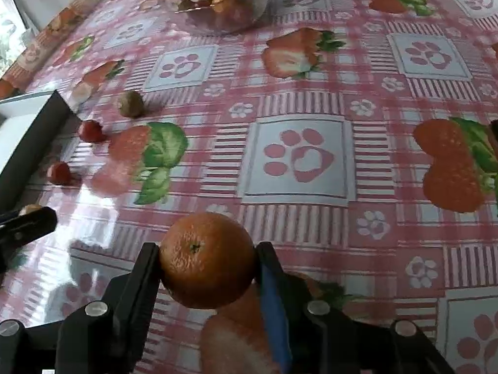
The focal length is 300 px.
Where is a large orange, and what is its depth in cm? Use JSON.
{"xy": [206, 253], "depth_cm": 10.1}
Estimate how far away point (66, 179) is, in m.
0.260
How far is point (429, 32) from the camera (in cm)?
22.4
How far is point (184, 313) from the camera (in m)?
0.163
